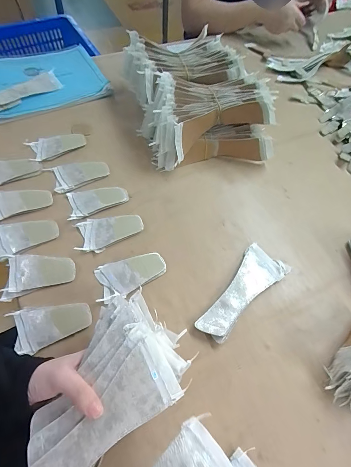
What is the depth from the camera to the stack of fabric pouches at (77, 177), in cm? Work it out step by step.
Edge pixels: (54, 189), (109, 169)
True span across the view: about 10.9 cm
Span in the image = sqrt((109 - 54)^2 + (189 - 169)^2) = 59 px
Focal length: about 280 px
Distance from the camera = focal length * true span / span in the image = 280 * 10.9 / 59 = 51.7 cm
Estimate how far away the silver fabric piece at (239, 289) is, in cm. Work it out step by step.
Edge pixels: (270, 257), (212, 338)
True span across the view: about 14.7 cm
Span in the image = sqrt((270 - 212)^2 + (338 - 257)^2) = 100 px
Distance from the camera = focal length * true span / span in the image = 280 * 14.7 / 100 = 41.2 cm
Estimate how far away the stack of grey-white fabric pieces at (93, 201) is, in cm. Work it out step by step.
Edge pixels: (70, 206), (128, 197)
True span across the view: about 10.2 cm
Span in the image = sqrt((128 - 70)^2 + (206 - 197)^2) = 59 px
Distance from the camera = focal length * true span / span in the image = 280 * 10.2 / 59 = 48.4 cm
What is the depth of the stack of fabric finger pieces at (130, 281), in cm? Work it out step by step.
Edge pixels: (99, 283), (165, 263)
True span across the view: about 10.3 cm
Span in the image = sqrt((165 - 99)^2 + (283 - 263)^2) = 69 px
Distance from the camera = focal length * true span / span in the image = 280 * 10.3 / 69 = 41.8 cm
